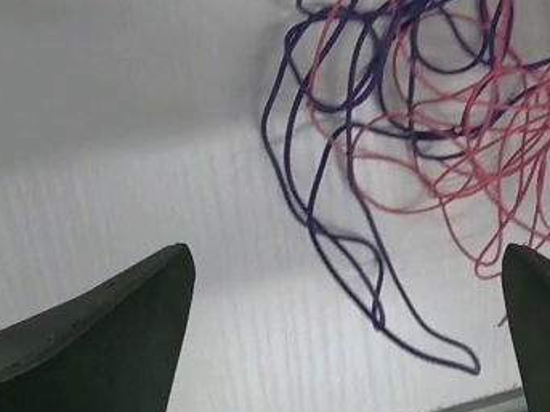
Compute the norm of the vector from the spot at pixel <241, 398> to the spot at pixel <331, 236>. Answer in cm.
7.6 cm.
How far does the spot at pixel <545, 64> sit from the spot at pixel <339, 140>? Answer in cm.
8.3 cm.
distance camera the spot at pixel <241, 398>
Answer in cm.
25.4 cm.
